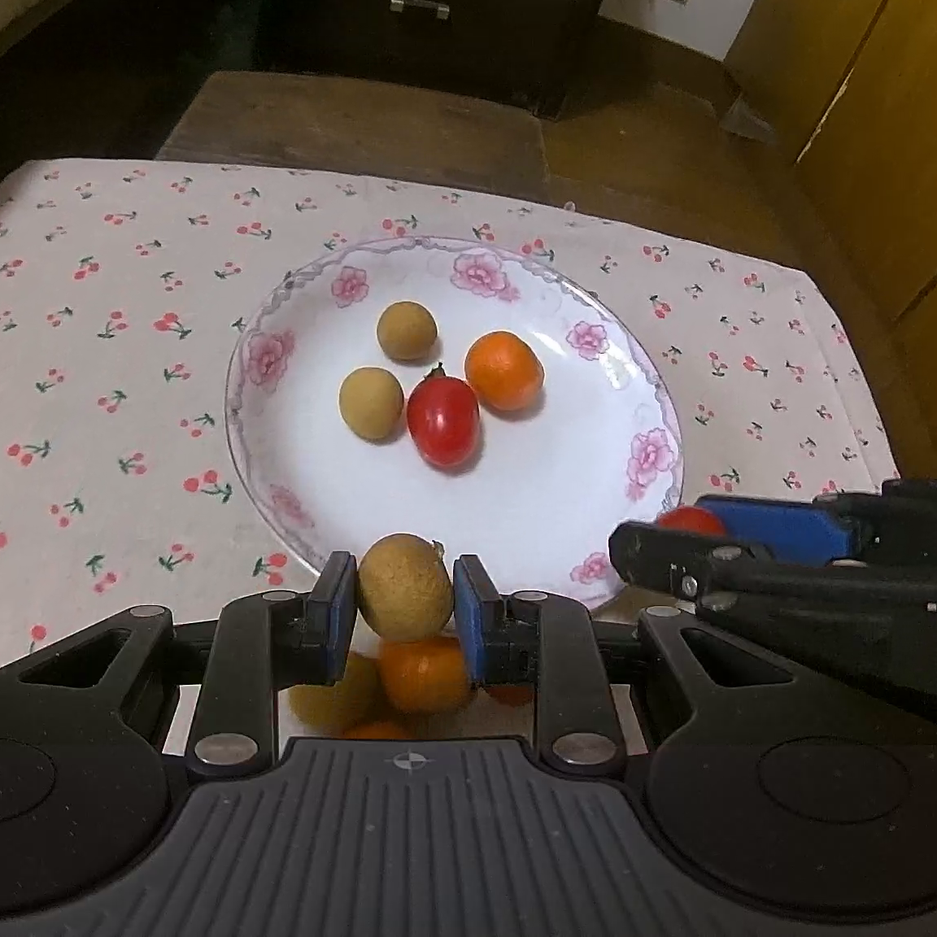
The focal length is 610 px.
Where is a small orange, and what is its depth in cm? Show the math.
Pixel: (505, 370)
Edges: (482, 336), (527, 411)
Span in the image = √((527 − 482)² + (411 − 336)²) = 87 px
Real span ≈ 3.8 cm
Distance = focal length × real span / span in the image = 610 × 3.8 / 87 = 26.6 cm
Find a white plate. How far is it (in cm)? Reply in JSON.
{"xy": [582, 523], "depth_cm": 24.5}
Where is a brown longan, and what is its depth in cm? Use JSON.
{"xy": [405, 586], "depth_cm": 14.6}
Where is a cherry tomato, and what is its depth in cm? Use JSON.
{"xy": [444, 413], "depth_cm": 23.9}
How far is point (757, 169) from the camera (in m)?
1.052
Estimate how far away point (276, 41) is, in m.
0.868
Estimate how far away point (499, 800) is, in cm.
5.3
